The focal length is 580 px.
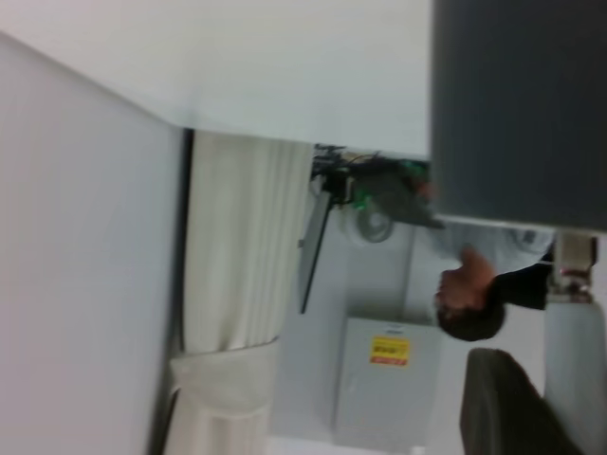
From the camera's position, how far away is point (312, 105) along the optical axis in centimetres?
50.8

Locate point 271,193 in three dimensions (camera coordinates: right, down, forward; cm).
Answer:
(-4.3, -6.1, 90.1)

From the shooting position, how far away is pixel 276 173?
2.950ft

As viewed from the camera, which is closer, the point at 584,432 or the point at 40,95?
the point at 584,432

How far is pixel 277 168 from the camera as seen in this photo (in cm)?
89.8

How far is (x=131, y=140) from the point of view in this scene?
65.8cm

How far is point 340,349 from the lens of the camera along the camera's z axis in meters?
3.694

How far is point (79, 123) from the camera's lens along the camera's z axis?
528mm

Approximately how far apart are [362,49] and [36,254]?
0.329m

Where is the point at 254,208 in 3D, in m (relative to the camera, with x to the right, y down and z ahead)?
(-0.069, -0.038, 0.894)

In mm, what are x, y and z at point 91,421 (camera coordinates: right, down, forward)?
(-241, 220, 675)

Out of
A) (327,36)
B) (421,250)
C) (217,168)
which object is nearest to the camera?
(327,36)

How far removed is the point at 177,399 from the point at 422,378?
2946 millimetres

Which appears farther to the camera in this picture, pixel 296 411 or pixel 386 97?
pixel 296 411

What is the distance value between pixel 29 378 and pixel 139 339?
29.1 centimetres

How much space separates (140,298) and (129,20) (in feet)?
1.699

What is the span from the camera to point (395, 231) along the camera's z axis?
11.667 feet

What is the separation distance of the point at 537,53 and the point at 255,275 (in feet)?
2.738

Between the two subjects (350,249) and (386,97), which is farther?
(350,249)

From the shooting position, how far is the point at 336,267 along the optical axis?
3635mm

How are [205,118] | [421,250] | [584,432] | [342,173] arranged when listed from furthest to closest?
1. [421,250]
2. [342,173]
3. [205,118]
4. [584,432]

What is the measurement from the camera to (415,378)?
365.8 cm

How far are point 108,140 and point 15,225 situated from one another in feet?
0.571
